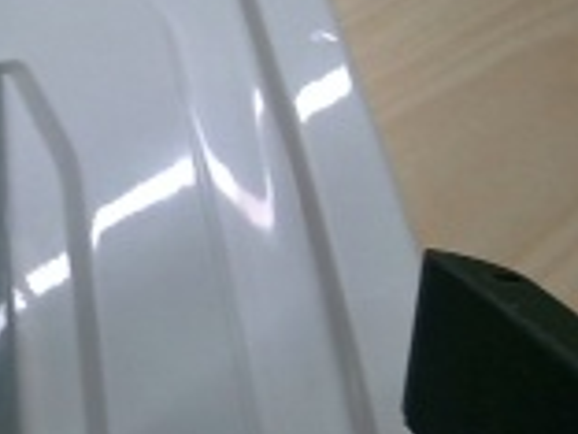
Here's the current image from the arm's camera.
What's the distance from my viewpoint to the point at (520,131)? It's 18.9 centimetres away.
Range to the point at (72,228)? Approximately 15.8 centimetres.
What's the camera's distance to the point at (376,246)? It's about 16.1 centimetres away.
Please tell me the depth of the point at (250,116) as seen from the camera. About 17.9 centimetres.
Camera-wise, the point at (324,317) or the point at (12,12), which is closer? The point at (324,317), it seems.
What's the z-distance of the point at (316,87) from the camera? That's 17.8 centimetres.
